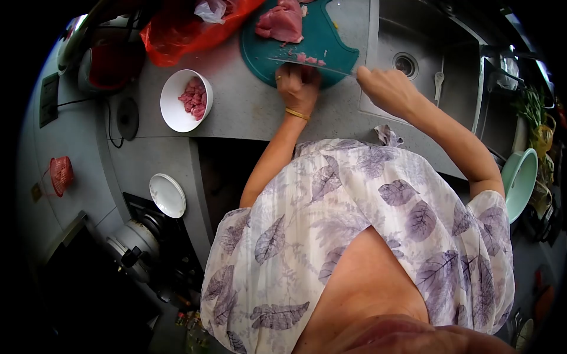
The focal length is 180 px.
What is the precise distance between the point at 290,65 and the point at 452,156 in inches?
13.13

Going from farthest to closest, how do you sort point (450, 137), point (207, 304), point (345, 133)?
point (345, 133) → point (450, 137) → point (207, 304)

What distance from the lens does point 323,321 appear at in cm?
11.7

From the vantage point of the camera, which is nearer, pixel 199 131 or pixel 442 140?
pixel 442 140

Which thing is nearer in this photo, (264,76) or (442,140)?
(442,140)

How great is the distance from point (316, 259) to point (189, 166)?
20.12 inches

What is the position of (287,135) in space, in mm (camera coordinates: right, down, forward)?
(-17, -107, 352)

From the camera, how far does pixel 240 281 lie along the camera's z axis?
0.527ft

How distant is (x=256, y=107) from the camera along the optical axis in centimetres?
40.0

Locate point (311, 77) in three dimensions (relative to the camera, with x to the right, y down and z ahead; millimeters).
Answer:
(31, -226, 317)

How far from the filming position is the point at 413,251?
0.14 m

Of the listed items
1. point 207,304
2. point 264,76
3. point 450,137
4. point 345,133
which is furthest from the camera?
point 345,133

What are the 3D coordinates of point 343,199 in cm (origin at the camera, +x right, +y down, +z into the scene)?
(5.2, 1.1, 19.5)

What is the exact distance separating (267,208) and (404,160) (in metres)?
0.19

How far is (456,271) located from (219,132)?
0.53 meters

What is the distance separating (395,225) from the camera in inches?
6.30

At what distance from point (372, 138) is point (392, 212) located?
0.30 metres

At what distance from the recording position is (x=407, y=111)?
0.719 ft

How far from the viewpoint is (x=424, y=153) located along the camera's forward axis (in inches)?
16.02

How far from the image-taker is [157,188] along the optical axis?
535 millimetres

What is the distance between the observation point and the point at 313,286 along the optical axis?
0.14 meters

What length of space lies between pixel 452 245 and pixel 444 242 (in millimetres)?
11
